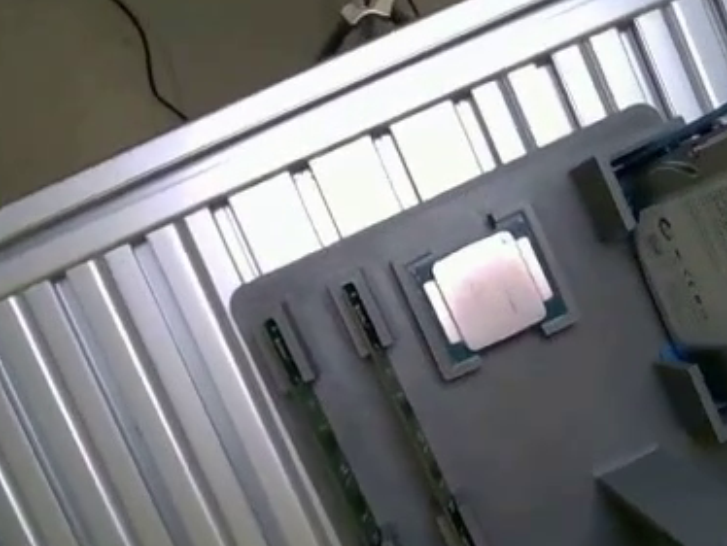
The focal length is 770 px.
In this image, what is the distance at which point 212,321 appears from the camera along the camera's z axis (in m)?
0.345

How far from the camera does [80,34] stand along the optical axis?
3.973ft

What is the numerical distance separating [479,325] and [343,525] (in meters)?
0.110

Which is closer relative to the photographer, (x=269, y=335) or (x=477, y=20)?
(x=269, y=335)

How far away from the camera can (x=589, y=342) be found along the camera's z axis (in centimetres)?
33.5

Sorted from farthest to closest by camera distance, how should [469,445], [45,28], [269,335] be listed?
[45,28], [469,445], [269,335]

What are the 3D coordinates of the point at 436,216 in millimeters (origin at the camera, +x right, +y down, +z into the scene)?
(32, -24, 340)

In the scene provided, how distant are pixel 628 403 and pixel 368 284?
12.7 cm

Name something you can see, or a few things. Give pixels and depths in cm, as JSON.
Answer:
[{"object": "grey holder", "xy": [570, 465], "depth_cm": 33.2}, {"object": "square silver processor", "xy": [492, 292], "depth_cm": 32.3}, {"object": "ram", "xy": [415, 443], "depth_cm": 33.1}]

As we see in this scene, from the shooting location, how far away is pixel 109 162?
1.139ft

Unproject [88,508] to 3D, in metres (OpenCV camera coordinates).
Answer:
(-0.126, 0.108, 0.341)

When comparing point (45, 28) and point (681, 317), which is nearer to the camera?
point (681, 317)

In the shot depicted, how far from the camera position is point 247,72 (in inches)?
47.22

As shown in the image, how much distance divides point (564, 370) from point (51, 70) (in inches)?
43.27

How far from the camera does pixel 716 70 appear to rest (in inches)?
13.77

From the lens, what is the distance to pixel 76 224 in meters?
0.352

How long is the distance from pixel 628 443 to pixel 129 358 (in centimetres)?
22.7

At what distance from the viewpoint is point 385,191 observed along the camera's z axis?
1.137 ft
